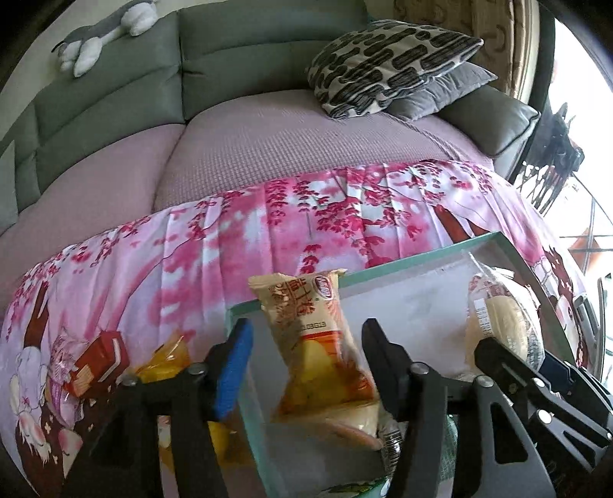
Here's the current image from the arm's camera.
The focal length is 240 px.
The camera is separated from point (330, 63) by 38.9 centimeters.
The camera is separated from point (252, 238) by 22.6 centimeters.
The camera is separated from point (315, 215) by 24.8 centimeters.
The camera is separated from point (269, 143) by 35.4 centimeters.
